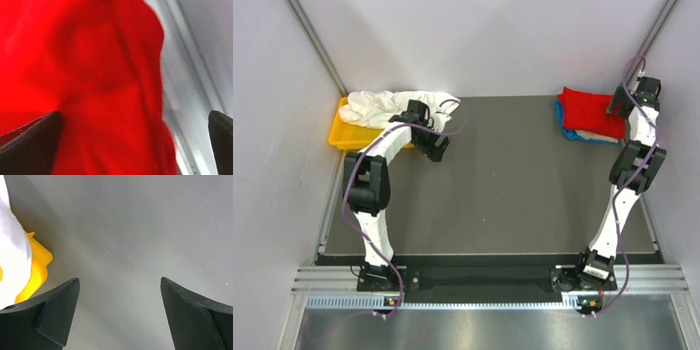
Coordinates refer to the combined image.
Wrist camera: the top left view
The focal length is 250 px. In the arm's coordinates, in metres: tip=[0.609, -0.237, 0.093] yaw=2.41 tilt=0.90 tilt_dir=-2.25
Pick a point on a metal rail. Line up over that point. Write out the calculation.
Metal rail: at (191, 137)
Spot straight below the gripper: (134, 116)
Error right in the image ≈ 0.044 m
Error up in the image ≈ -0.024 m
Image right, in the arm's axes = (cos(yaw), sin(yaw)) = (cos(2.41), sin(2.41)) = (-0.744, 0.668)
Image up, in the arm's axes = (-sin(yaw), cos(yaw)) = (-0.668, -0.744)
Move = error right · image right + error up · image up = 0.044 · (-0.744, 0.668) + (-0.024) · (-0.668, -0.744) = (-0.017, 0.047) m
New position = tip + move = (0.609, -0.237) + (-0.017, 0.047) = (0.592, -0.190) m
Distance to move = √((-0.017)² + 0.047²) = 0.050 m
Already lined up (within 0.02 m)? 0.050 ≥ 0.02, so no
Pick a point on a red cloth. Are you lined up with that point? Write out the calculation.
Red cloth: at (65, 93)
Spot straight below the gripper: (134, 116)
Error right in the image ≈ -0.040 m
Error up in the image ≈ 0.014 m
Image right, in the arm's axes = (cos(yaw), sin(yaw)) = (cos(2.41), sin(2.41)) = (-0.744, 0.668)
Image up, in the arm's axes = (-sin(yaw), cos(yaw)) = (-0.668, -0.744)
Move = error right · image right + error up · image up = -0.040 · (-0.744, 0.668) + 0.014 · (-0.668, -0.744) = (0.020, -0.037) m
New position = tip + move = (0.609, -0.237) + (0.020, -0.037) = (0.629, -0.274) m
Distance to move = √(0.020² + (-0.037)²) = 0.042 m
Lined up (within 0.02 m)? 0.042 ≥ 0.02, so no
